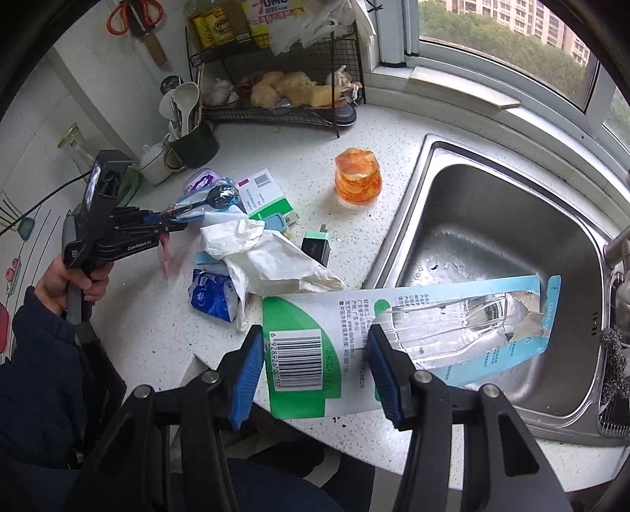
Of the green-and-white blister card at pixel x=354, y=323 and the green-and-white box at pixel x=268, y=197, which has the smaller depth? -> the green-and-white blister card
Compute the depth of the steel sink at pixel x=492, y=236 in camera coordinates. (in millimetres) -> around 416 millimetres
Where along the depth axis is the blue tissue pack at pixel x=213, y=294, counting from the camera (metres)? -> around 0.275 metres
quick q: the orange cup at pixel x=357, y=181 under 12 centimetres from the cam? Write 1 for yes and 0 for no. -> 0
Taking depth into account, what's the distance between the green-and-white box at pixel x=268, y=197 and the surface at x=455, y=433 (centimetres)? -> around 37.9 centimetres
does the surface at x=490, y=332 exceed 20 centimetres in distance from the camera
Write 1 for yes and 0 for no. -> 0
